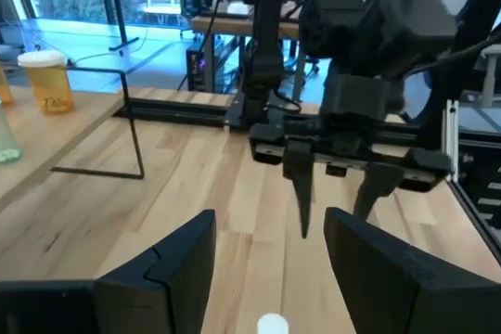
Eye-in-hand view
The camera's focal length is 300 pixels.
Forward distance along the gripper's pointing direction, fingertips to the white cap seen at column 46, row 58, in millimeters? About 260 mm along the axis.
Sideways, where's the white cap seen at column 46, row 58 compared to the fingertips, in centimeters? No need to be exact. 23 cm left or so.
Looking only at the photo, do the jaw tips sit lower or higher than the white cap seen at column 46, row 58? The jaw tips are lower in the photo.
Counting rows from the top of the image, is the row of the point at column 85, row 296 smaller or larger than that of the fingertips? The row number is larger for the point at column 85, row 296.
